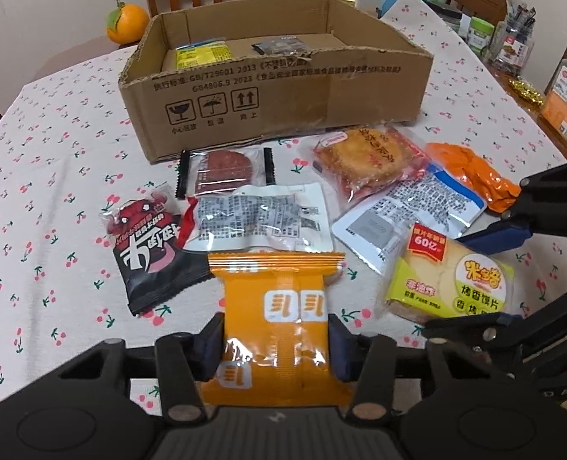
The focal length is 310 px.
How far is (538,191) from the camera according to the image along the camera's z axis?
0.457 ft

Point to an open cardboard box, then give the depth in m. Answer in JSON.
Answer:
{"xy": [280, 89], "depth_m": 0.215}

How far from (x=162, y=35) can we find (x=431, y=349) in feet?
1.457

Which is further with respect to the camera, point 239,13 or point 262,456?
point 239,13

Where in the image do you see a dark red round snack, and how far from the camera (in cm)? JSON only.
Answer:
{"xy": [224, 167], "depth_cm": 23.0}

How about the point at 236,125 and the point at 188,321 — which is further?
the point at 236,125

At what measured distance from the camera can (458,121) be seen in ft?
0.957

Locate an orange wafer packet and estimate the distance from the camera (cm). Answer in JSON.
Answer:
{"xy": [275, 317], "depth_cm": 13.7}

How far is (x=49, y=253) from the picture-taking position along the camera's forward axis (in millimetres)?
188

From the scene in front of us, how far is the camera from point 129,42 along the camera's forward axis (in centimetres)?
43.5

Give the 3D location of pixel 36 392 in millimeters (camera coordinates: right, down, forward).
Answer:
(-58, 38, 49)

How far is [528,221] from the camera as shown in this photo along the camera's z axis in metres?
0.138

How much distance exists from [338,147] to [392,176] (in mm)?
45

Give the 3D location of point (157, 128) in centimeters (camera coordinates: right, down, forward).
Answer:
(-9.4, -7.7, 21.4)

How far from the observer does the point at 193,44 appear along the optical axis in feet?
1.172

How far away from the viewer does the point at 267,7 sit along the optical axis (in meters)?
0.354

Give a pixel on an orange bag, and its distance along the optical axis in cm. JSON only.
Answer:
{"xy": [470, 173], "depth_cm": 22.0}

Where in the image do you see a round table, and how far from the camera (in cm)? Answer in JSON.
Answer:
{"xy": [19, 224], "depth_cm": 20.4}

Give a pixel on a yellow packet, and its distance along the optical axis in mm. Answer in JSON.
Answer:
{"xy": [203, 51], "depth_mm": 314}

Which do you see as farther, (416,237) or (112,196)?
(112,196)

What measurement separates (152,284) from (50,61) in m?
0.661

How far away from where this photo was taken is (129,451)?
0.136ft

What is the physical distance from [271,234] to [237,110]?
0.102 m
